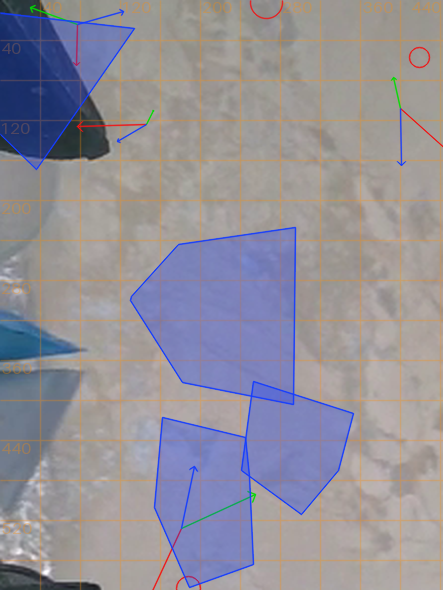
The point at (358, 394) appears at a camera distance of 52.1 cm.
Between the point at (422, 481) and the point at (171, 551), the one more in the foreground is the point at (171, 551).
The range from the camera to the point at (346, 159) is 52.2 cm.
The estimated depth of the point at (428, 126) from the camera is 56.1 cm.
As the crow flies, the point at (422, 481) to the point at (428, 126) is 25.0 cm.
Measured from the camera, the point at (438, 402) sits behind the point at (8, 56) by 44.9 cm.
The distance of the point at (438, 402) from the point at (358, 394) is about 7.6 cm.
